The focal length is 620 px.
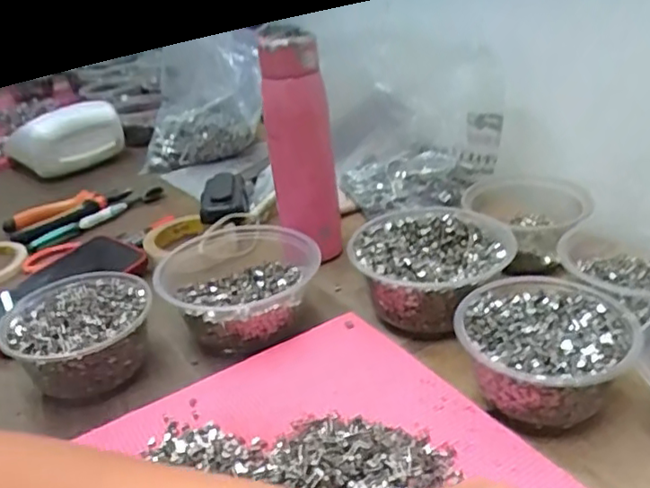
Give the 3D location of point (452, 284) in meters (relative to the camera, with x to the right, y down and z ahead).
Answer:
(0.097, 0.031, 0.466)

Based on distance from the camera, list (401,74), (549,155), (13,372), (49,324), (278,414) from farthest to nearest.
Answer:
(401,74) > (549,155) > (13,372) > (49,324) > (278,414)

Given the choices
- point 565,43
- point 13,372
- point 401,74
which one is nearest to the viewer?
point 13,372

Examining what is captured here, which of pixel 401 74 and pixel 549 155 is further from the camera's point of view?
pixel 401 74

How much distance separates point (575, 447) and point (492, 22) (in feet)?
1.33

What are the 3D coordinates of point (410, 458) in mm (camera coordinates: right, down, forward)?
(50, 126, 362)

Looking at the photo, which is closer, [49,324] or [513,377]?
[513,377]

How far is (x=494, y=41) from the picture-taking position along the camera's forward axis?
613 millimetres

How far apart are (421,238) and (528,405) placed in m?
0.20

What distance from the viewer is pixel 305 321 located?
1.715ft

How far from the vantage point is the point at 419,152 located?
70.0 cm

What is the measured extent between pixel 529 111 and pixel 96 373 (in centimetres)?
50.0

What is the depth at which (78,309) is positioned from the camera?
476 millimetres

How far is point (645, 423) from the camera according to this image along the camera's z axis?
0.41 meters

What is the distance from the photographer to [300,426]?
1.343 feet

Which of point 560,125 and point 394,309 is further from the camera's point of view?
point 560,125

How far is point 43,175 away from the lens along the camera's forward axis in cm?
93.2

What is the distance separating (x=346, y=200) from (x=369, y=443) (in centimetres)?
38.7

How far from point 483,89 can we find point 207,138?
0.44 metres

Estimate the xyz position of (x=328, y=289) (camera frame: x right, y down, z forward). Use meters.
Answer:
(0.003, 0.043, 0.583)

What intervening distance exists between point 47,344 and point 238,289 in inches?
6.77

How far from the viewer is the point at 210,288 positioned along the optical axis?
558 millimetres

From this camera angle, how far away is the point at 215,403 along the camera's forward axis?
0.44 metres
